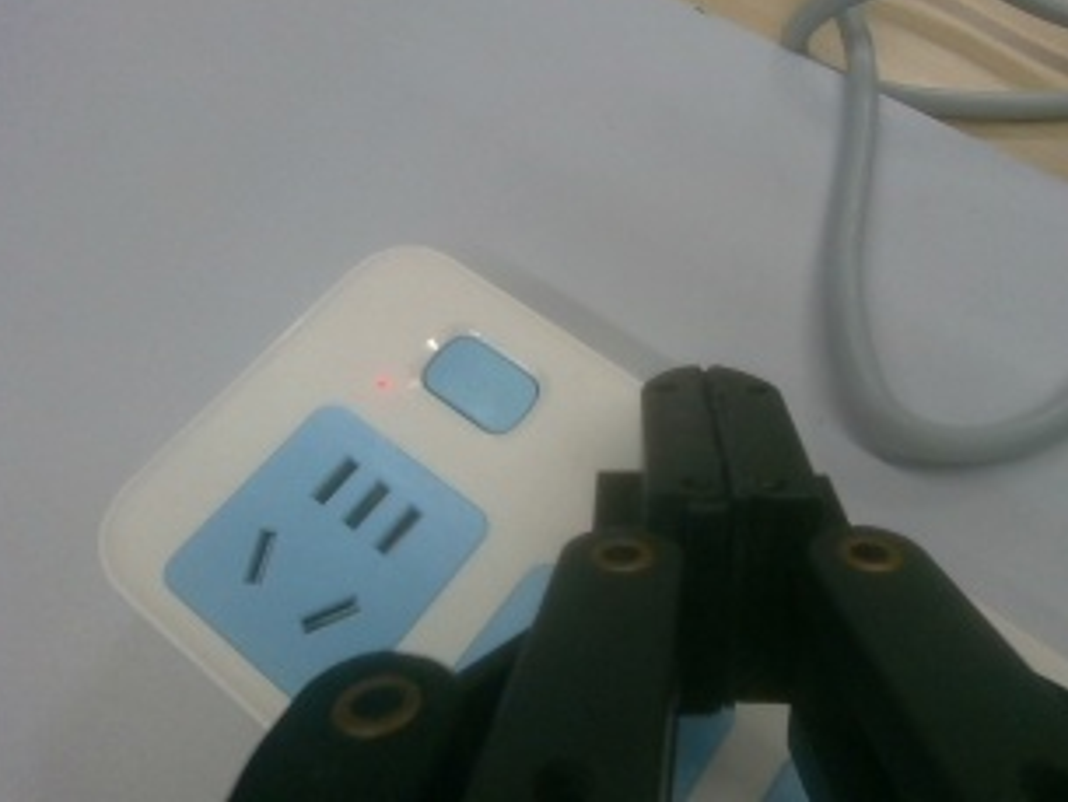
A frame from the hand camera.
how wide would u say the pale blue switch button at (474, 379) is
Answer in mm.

11

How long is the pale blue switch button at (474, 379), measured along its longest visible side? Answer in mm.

17

